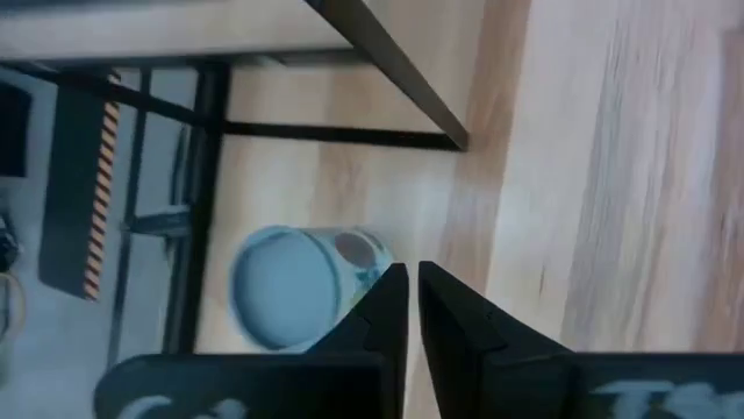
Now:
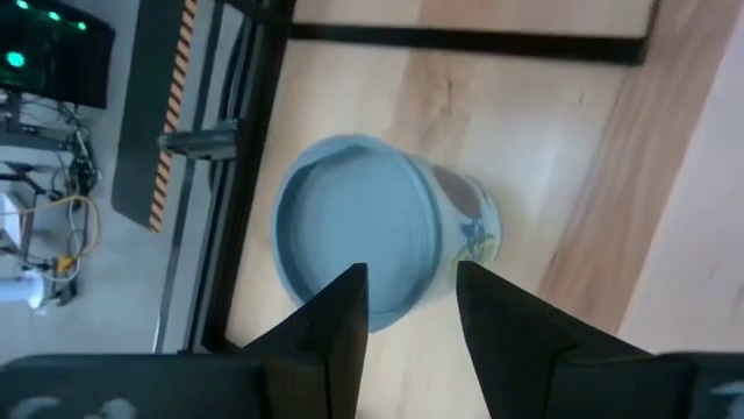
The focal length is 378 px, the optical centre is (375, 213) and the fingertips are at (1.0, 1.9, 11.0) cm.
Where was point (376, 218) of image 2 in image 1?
[299, 277]
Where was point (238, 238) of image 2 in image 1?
[195, 295]
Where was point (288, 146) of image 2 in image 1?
[233, 223]
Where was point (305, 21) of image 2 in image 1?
[238, 121]
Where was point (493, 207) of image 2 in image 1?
[388, 249]
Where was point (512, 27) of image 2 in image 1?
[388, 127]
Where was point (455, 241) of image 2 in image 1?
[351, 288]
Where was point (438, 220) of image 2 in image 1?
[337, 279]
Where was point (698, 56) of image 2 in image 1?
[496, 146]
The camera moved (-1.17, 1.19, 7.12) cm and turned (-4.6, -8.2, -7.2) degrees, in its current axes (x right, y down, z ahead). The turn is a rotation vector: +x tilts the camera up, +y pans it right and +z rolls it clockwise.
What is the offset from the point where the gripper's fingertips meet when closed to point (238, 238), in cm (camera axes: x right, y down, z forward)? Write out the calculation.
Match in image 1: (195, 295)
Lens distortion: small, but the shift is too small to rely on once the turn is undone
Depth by eye: about 26.7 cm
Right of the camera = (x - centre x) * depth / focal length = (238 - 375) * 26.7 / 378 = -9.7 cm
Down from the camera = (y - centre y) * depth / focal length = (238 - 213) * 26.7 / 378 = 1.8 cm
From the fingertips = (right, down, depth) - fingertips = (-9.7, 1.8, 26.7) - (1.0, 1.9, 11.0) = (-10.7, -0.1, 15.7) cm
If I closed now, would that point be between the fingertips? no
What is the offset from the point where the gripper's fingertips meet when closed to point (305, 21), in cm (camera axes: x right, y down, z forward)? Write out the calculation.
Match in image 1: (238, 121)
Lens distortion: small
Corrected for the turn = (238, 121) rotated by (4.6, 8.2, 7.2) degrees = (308, 79)
Shift in y = 79 - 21 = 58 px
Pixels from centre = 79 - 213 = -134 px
Depth = (focal length * move down - pixels from centre * move ahead) / shift = (378 * 1.19 - (-134) * 7.12) / 58 = (449.82 - (-954.08)) / 58 = 1403.9 / 58 = 24.2 cm
Right of the camera = (x - centre x) * depth / focal length = (305 - 375) * 24.2 / 378 = -4.5 cm
Down from the camera = (y - centre y) * depth / focal length = (21 - 213) * 24.2 / 378 = -12.3 cm
From the fingertips = (right, down, depth) - fingertips = (-4.5, -12.3, 24.2) - (1.0, 1.9, 11.0) = (-5.5, -14.2, 13.2) cm
If I closed now, would that point be between the fingertips? no
